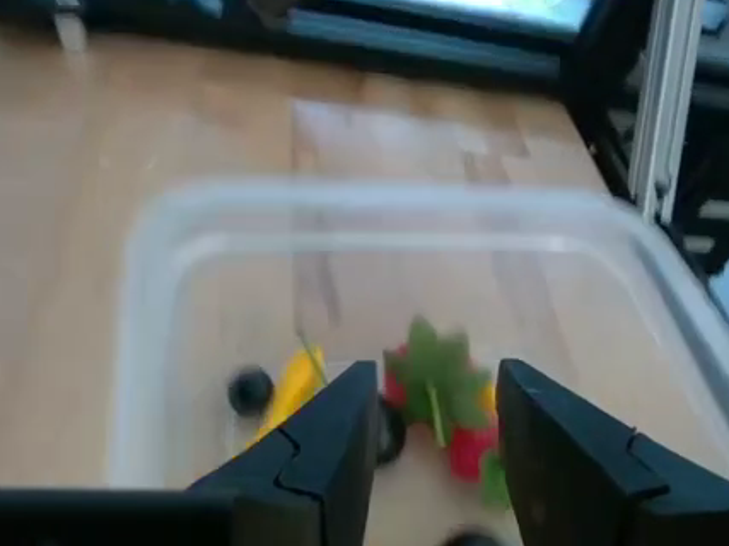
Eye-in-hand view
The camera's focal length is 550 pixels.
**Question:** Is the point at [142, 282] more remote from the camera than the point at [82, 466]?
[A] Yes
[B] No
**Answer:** [A]

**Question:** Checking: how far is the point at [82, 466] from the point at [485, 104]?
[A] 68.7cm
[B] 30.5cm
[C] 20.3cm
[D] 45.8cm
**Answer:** [B]

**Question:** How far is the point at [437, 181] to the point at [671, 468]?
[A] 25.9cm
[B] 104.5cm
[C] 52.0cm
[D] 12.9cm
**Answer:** [A]

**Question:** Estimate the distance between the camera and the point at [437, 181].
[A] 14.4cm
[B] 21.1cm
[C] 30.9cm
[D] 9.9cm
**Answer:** [C]

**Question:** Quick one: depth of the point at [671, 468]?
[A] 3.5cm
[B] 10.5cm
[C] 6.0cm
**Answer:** [C]

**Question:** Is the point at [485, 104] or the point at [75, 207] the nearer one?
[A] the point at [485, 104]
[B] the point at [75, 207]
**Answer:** [B]

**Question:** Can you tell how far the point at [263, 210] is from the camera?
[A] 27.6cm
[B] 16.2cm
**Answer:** [A]

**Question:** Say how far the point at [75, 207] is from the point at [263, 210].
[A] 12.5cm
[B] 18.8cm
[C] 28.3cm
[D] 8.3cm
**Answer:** [D]

